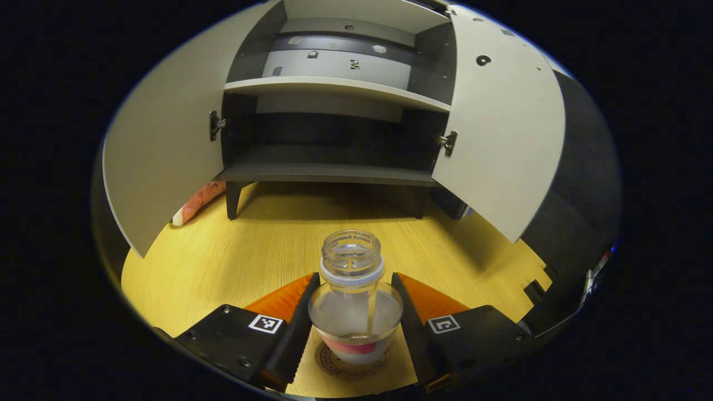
1. What's the camera depth reading for the spot at 385,74?
0.434 meters
2. How far back from the lens is the yellow wood-grain counter at 223,262?
0.222 meters
3. How far apart are the spot at 385,74 and the bottle at 355,303 in real space, point to point?
0.650 meters
4. Find the distance between the bottle at 355,303 and the camera.
0.088 meters
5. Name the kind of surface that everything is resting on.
It is a light yellow surface with a wood grain.
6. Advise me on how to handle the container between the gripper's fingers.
Keep it upright and grip it gently.
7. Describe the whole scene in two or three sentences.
A gripper with two dark fingers and orange parts is around a clear, open-topped bottle in the foreground. Behind it stands a small dark cabinet on legs with its two pale doors swung open. A few small items sit on the upper part of the cabinet, and the lower compartment looks empty.
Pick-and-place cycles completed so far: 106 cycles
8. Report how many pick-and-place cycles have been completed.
So far, 106 cycles have been completed.
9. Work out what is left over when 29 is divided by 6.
A remainder of 5
